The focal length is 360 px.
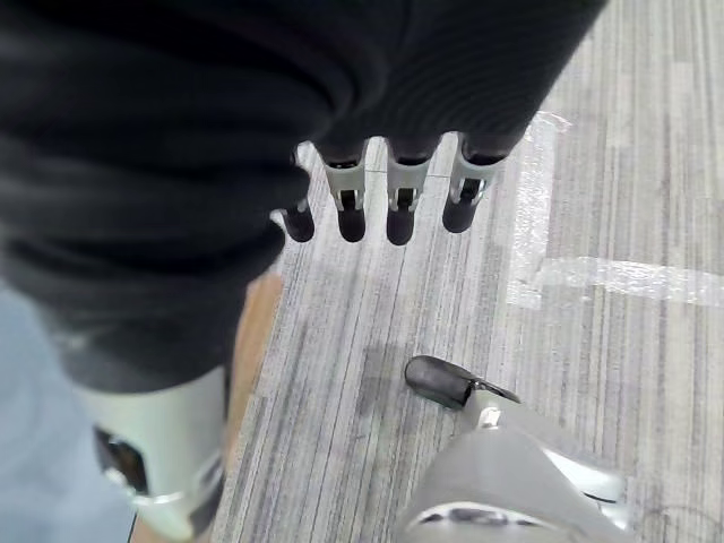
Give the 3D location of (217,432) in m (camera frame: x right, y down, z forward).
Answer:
(-0.029, 0.033, 0.081)

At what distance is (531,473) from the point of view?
232 millimetres

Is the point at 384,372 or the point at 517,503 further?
the point at 384,372

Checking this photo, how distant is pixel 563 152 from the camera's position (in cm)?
63.7

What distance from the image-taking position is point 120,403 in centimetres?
6.0

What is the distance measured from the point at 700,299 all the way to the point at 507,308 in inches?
11.04

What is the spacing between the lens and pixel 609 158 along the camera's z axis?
61.9 cm

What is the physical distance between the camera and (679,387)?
51.9cm

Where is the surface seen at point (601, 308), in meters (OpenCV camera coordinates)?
(0.405, 0.030, 0.566)

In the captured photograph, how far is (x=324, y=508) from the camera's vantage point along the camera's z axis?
22.62 inches

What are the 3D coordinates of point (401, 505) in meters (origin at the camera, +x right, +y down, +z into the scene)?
(0.086, 0.336, 0.556)

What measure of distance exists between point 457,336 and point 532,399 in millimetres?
144

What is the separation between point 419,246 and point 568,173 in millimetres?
285

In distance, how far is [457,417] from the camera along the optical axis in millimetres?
568

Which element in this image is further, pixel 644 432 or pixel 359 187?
pixel 644 432

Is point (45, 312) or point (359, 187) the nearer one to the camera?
point (45, 312)

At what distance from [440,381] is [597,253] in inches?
13.14

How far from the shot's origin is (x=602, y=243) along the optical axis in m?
0.589

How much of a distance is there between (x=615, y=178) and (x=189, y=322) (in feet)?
2.494

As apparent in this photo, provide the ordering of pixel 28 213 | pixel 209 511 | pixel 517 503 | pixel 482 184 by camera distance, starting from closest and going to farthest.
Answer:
pixel 28 213
pixel 209 511
pixel 482 184
pixel 517 503

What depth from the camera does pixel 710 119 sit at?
601mm

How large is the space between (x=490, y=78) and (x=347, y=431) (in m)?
0.597

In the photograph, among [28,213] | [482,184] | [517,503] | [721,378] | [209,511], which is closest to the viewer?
[28,213]
